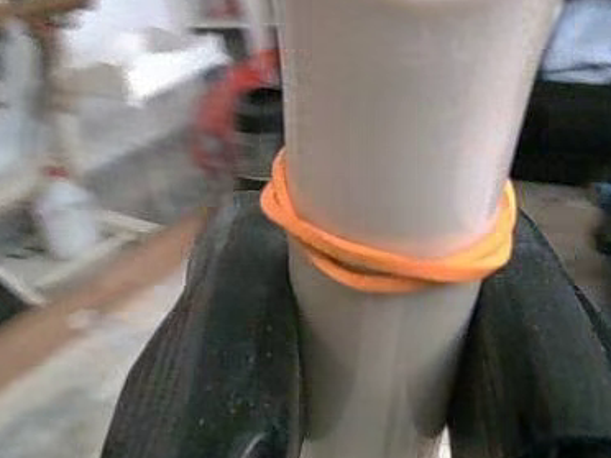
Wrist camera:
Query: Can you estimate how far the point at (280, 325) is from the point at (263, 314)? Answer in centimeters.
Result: Around 0.2 centimeters, point to point.
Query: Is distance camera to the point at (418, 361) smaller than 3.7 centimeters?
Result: no
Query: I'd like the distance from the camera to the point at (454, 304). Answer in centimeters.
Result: Around 6.7 centimeters.
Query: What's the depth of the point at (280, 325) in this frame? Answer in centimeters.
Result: It's 6.9 centimeters away.
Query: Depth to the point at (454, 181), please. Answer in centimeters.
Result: Maybe 5.9 centimeters.
